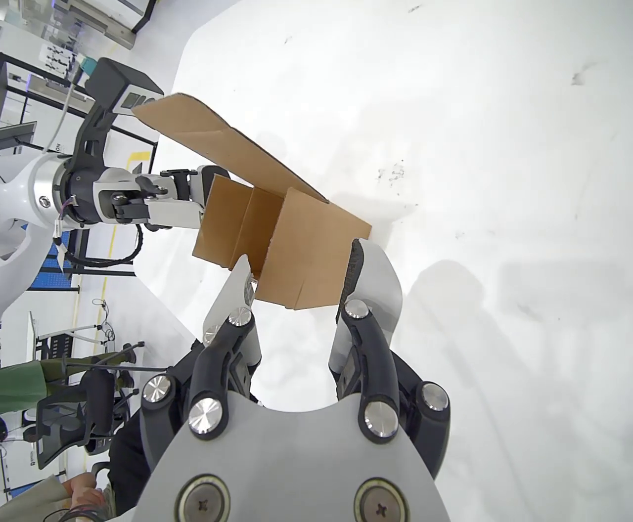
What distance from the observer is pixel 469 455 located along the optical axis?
0.501 feet

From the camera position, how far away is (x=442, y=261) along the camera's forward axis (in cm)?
17.9

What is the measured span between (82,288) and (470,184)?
385.8 cm

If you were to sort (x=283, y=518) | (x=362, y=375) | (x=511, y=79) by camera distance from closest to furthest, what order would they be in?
(x=283, y=518) → (x=362, y=375) → (x=511, y=79)

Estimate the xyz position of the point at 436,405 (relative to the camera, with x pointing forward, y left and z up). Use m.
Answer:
(0.062, -0.038, -0.041)

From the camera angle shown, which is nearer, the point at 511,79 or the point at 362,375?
the point at 362,375

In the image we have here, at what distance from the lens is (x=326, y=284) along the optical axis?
7.26 inches

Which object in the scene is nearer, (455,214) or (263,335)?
(455,214)

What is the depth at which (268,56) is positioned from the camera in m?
0.344

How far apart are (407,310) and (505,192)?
0.114m

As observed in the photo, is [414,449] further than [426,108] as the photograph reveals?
No

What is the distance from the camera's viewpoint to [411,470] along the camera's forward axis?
0.049m

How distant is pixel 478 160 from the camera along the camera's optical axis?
169mm

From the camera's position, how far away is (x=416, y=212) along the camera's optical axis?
0.641ft

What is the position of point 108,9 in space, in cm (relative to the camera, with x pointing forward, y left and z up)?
(244.8, 216.7, 286.8)

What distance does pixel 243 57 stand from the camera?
38.6 cm

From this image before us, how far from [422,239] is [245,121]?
1.045 feet

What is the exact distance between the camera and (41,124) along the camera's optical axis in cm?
253.0

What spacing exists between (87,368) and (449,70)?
2.255 metres

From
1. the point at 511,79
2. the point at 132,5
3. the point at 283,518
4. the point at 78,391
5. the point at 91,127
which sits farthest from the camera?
the point at 132,5

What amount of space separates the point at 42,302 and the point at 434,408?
147.49 inches

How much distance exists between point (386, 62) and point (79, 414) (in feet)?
7.386

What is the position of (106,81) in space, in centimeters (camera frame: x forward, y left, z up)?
(18.5, 15.6, 14.3)
